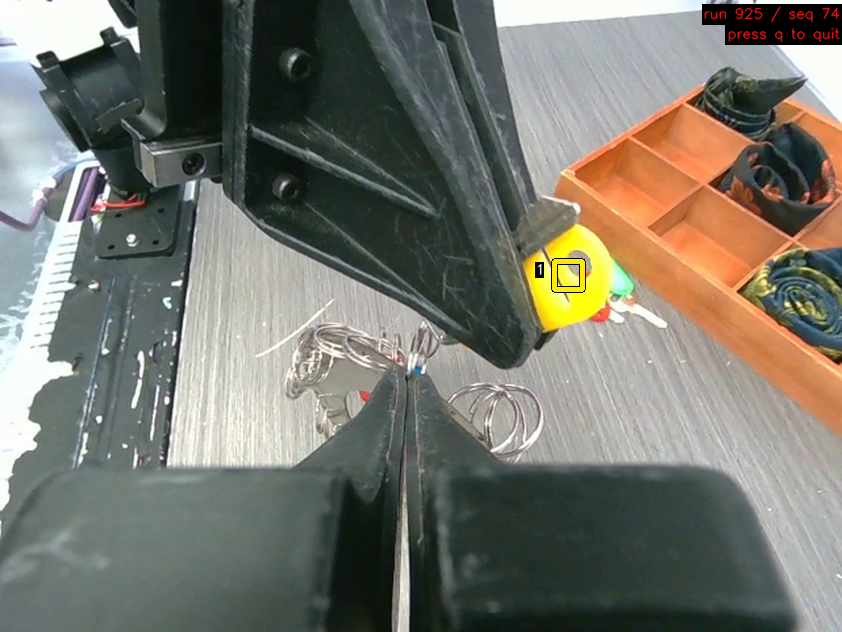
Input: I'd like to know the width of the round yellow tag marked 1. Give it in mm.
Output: About 17 mm
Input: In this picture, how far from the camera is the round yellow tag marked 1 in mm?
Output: About 103 mm
